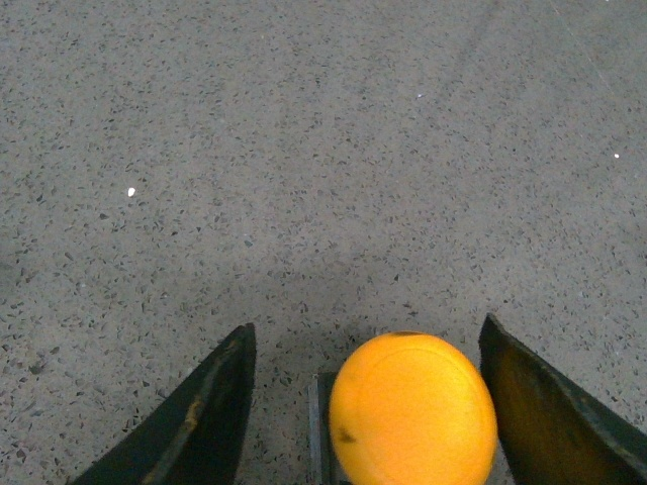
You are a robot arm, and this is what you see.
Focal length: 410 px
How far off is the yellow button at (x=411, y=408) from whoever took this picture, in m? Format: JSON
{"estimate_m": 0.081}
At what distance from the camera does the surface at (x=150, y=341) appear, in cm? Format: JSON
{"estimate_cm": 15.2}
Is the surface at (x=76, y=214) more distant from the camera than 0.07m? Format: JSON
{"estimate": true}
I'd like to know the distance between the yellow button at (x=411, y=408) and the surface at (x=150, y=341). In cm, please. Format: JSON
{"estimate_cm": 11.0}
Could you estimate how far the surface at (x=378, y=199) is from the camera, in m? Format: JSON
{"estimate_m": 0.206}
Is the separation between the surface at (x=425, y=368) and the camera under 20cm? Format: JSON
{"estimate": true}
